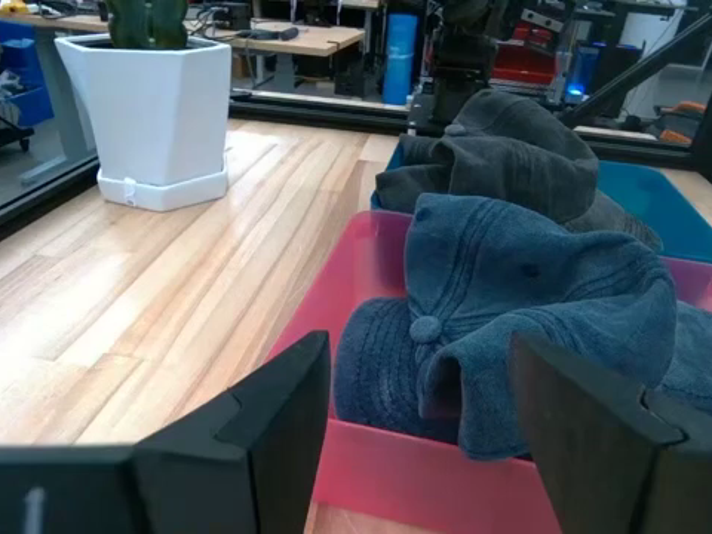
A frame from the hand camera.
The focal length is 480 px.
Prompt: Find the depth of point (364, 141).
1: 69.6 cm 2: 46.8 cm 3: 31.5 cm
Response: 1: 69.6 cm

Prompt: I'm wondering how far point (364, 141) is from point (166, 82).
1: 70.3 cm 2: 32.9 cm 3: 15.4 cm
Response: 2: 32.9 cm

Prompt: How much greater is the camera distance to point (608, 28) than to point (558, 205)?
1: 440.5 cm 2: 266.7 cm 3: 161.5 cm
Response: 2: 266.7 cm

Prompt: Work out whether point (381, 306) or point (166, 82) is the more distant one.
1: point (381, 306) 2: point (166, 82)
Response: 2: point (166, 82)

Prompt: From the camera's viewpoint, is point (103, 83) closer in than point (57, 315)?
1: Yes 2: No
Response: 2: No

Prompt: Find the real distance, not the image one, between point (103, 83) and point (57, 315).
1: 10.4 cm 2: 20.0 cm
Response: 2: 20.0 cm

